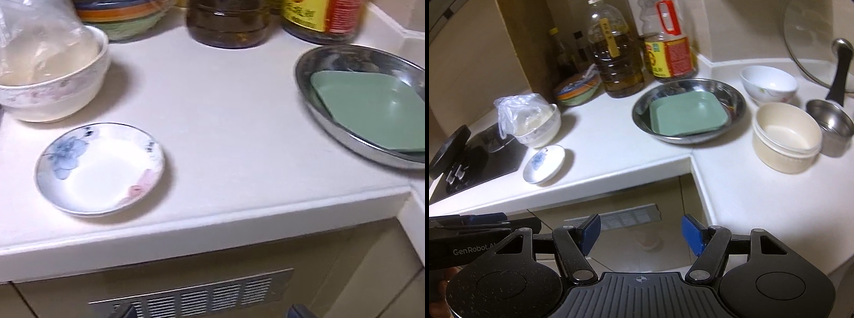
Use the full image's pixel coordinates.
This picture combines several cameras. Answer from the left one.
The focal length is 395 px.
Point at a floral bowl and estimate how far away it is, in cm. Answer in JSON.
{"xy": [53, 84], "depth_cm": 30.5}
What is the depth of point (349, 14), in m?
0.463
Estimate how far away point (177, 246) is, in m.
0.310
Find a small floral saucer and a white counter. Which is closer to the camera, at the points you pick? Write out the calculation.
Small floral saucer: at (100, 168), depth ≈ 32.2 cm
White counter: at (223, 102), depth ≈ 39.5 cm
Depths: 32.2 < 39.5
Closer to the camera: small floral saucer
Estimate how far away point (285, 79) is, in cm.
43.3
